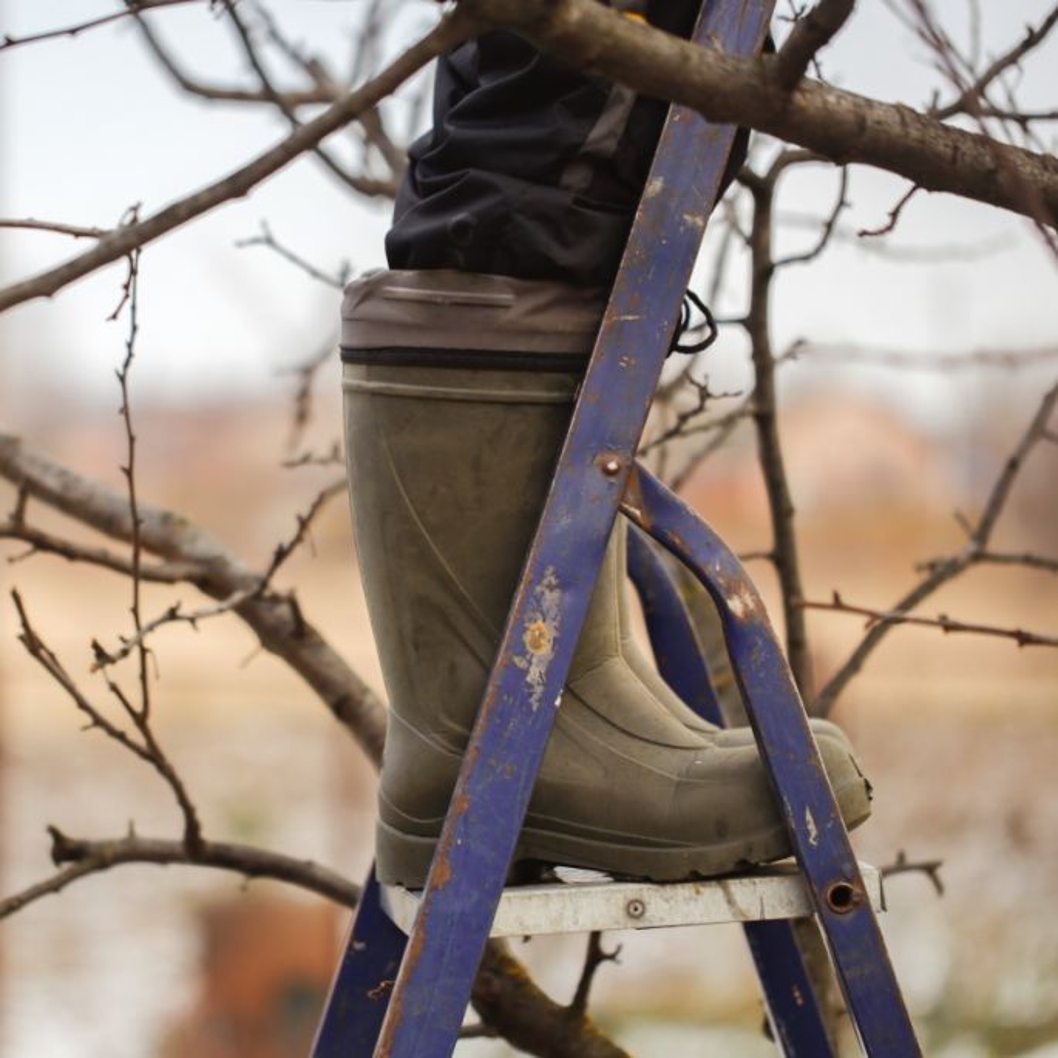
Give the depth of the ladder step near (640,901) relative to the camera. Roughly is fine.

Maybe 5 ft.

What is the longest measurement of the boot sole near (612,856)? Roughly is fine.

close to 1 ft

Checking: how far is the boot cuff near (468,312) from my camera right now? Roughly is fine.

Close to 5 ft.

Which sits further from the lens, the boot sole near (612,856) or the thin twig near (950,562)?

The thin twig sits farther back.

